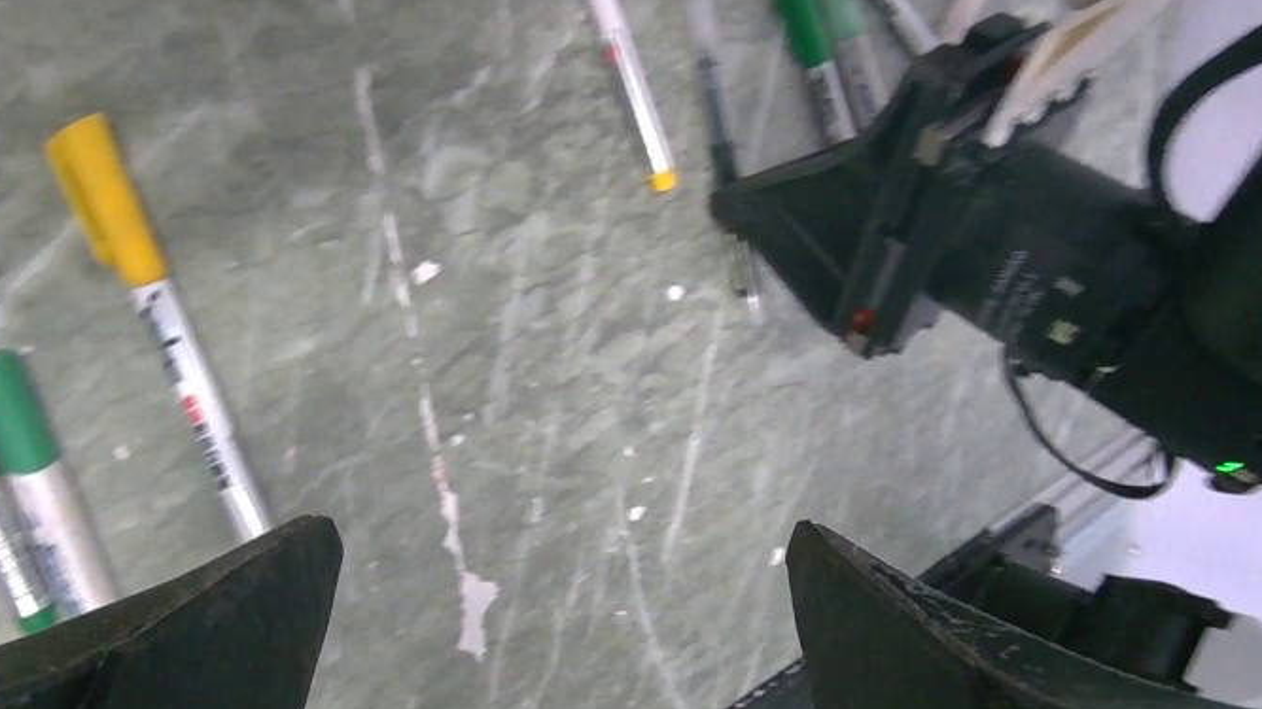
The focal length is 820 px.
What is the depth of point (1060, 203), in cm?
23.2
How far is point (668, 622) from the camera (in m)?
0.384
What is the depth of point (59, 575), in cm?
21.6
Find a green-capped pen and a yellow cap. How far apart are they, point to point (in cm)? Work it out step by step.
Green-capped pen: at (799, 42), depth ≈ 34.1 cm
Yellow cap: at (86, 161), depth ≈ 19.9 cm
Gap across the image ≈ 23.2 cm
Depth gap = 34.1 - 19.9 = 14.2 cm
Straight-line distance = √(gap across the image² + depth gap²) = √(23.2² + 14.2²) = 27.2 cm
